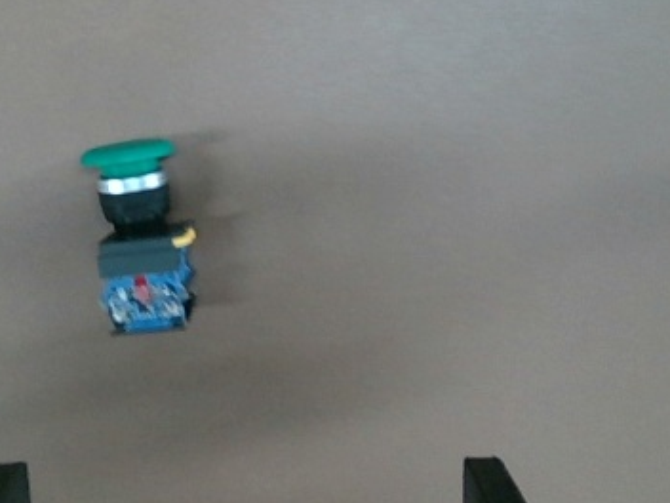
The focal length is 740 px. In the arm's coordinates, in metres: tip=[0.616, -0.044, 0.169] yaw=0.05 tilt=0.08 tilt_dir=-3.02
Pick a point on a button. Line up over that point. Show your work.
Button: pixel (141, 244)
Spot straight below the gripper: (297, 289)
Error right in the picture ~ -0.064 m
Error up in the picture ~ 0.025 m
Picture right, in the arm's axes = (cos(yaw), sin(yaw)) = (cos(0.05), sin(0.05)) = (0.999, 0.050)
Picture up, in the arm's axes = (-sin(yaw), cos(yaw)) = (-0.050, 0.999)
Move = error right * picture right + error up * picture up = -0.064 * (0.999, 0.050) + 0.025 * (-0.050, 0.999) = (-0.065, 0.022) m
New position = tip + move = (0.616, -0.044) + (-0.065, 0.022) = (0.551, -0.022) m
Distance to move = sqrt((-0.065)**2 + 0.022**2) = 0.069 m
Already lined up (within 0.02 m)? 0.069 >= 0.02, so no
